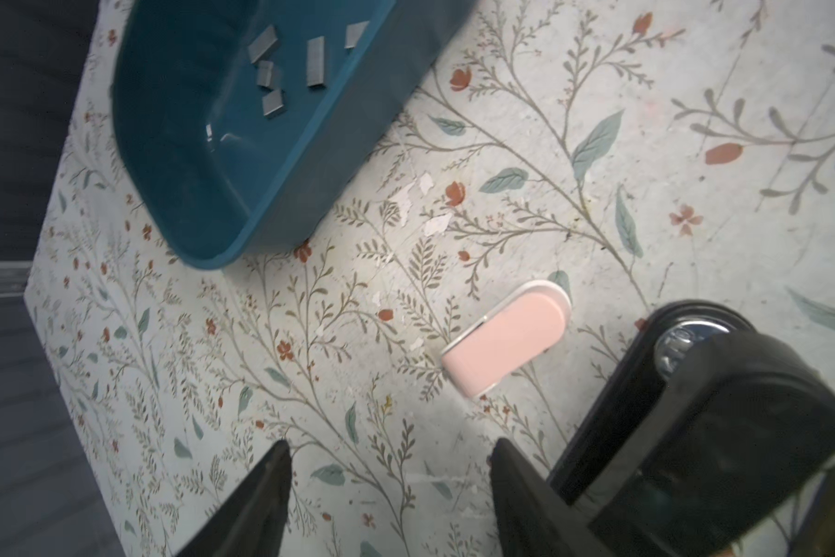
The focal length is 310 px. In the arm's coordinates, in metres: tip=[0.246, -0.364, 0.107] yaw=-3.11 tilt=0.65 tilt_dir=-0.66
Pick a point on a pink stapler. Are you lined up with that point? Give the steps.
Pink stapler: at (508, 338)
Going straight down, the gripper lands at: (455, 381)
Error right in the image: about 0.025 m
Error up in the image: about 0.024 m
Image right, in the arm's axes = (cos(yaw), sin(yaw)) = (cos(-3.11), sin(-3.11)) = (-1.000, -0.032)
Image up, in the arm's axes = (-sin(yaw), cos(yaw)) = (0.032, -1.000)
Move = error right * image right + error up * image up = 0.025 * (-1.000, -0.032) + 0.024 * (0.032, -1.000) = (-0.024, -0.025) m
Target = tip + move = (0.246, -0.364) + (-0.024, -0.025) = (0.222, -0.389) m
Length of the move = sqrt((-0.024)^2 + (-0.025)^2) = 0.035 m
Lined up (within 0.02 m)? 0.035 >= 0.02, so no
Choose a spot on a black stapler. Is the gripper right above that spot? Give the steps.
Black stapler: at (739, 424)
Going straight down, the gripper lands at: (455, 381)
Error right in the image: about 0.087 m
Error up in the image: about 0.015 m, after correcting for the viewing angle (in raw pixels, the point is below the landing spot)
Image right, in the arm's axes = (cos(yaw), sin(yaw)) = (cos(-3.11), sin(-3.11)) = (-1.000, -0.032)
Image up, in the arm's axes = (-sin(yaw), cos(yaw)) = (0.032, -1.000)
Move = error right * image right + error up * image up = 0.087 * (-1.000, -0.032) + 0.015 * (0.032, -1.000) = (-0.087, -0.018) m
Target = tip + move = (0.246, -0.364) + (-0.087, -0.018) = (0.159, -0.382) m
Length of the move = sqrt((-0.087)^2 + (-0.018)^2) = 0.089 m
Lined up (within 0.02 m)? 0.089 >= 0.02, so no
